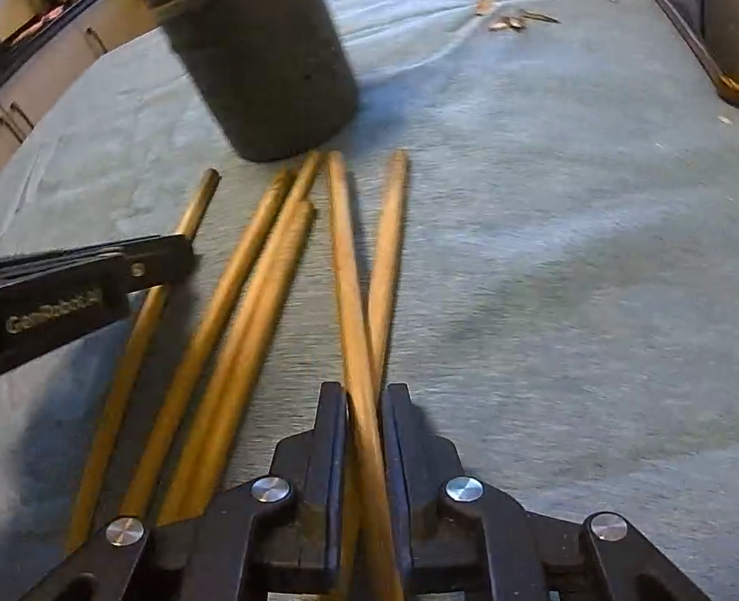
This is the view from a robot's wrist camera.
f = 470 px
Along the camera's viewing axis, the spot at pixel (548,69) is 20.0 cm out.
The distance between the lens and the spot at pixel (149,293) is 18.5 cm.
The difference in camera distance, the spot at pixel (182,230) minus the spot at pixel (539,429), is 8.6 cm.
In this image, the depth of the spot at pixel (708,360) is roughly 10.8 cm.
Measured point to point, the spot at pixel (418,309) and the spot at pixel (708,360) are 9.2 cm apart.
